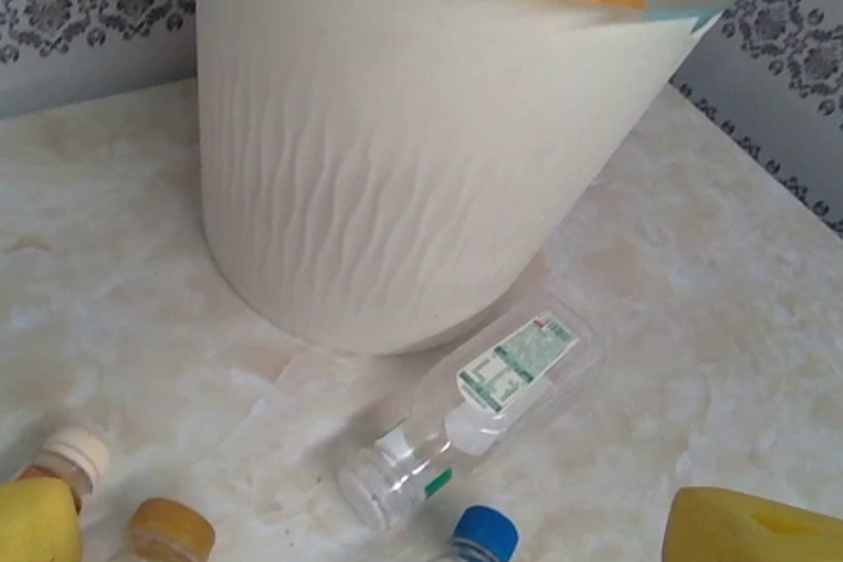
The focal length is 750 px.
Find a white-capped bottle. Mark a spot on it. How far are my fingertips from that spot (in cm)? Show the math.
Where the fingertips would meet: at (372, 520), depth: about 9.4 cm
White-capped bottle: at (523, 366), depth: about 40.3 cm
Forward = object depth - fingertip depth = 40.3 - 9.4 = 30.9 cm
Right of the fingertips: about 8.4 cm
Down from the fingertips: about 2.9 cm
Distance = sqrt(forward^2 + right^2 + down^2) = sqrt(30.9^2 + 8.4^2 + 2.9^2) = 32.2 cm
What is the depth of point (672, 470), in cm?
45.3
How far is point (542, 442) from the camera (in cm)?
44.7
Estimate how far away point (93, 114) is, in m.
0.536
